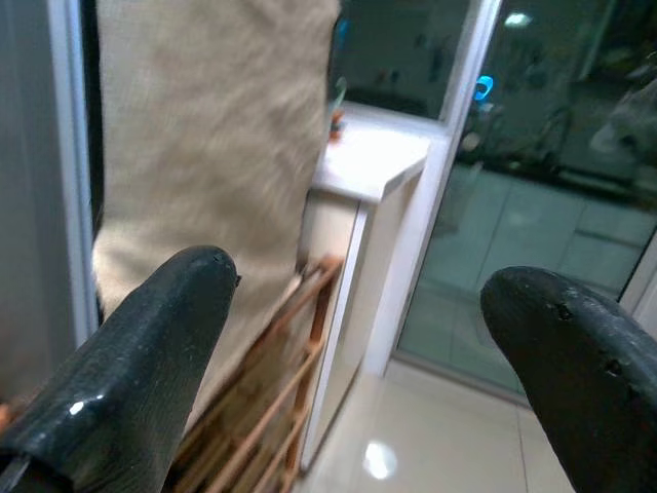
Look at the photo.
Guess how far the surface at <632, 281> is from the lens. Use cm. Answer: 108.4
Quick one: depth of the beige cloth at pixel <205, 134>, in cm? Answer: 29.8
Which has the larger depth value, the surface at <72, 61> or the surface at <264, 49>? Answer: surface at <264, 49>
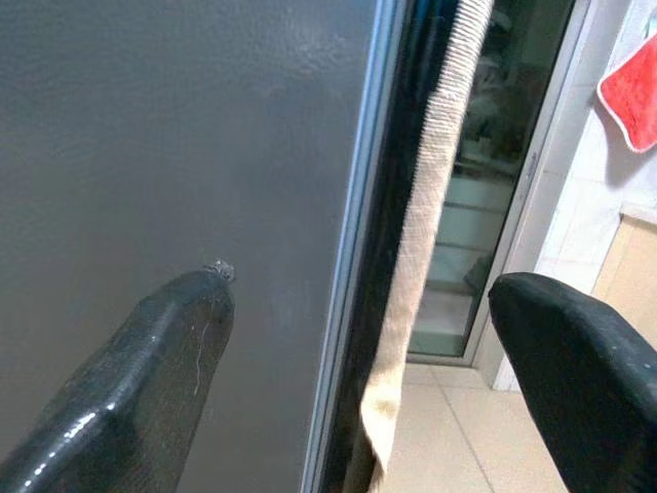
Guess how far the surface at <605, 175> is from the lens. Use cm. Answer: 114.8
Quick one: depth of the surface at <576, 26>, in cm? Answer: 108.4
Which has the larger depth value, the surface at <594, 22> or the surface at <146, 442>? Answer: surface at <594, 22>
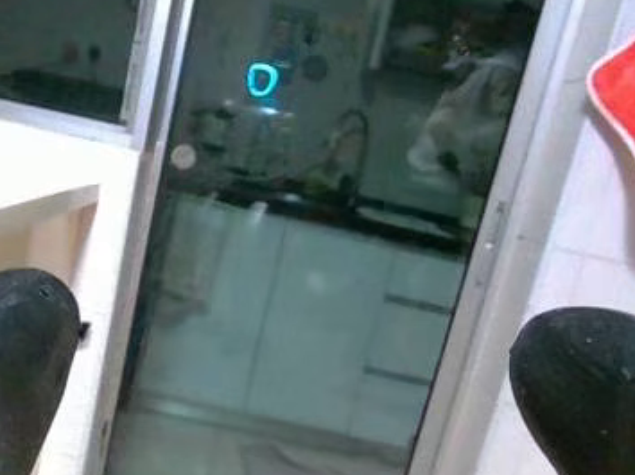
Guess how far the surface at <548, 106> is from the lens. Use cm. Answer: 119.4
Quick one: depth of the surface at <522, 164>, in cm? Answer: 122.2
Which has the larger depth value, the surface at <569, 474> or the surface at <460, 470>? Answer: surface at <460, 470>
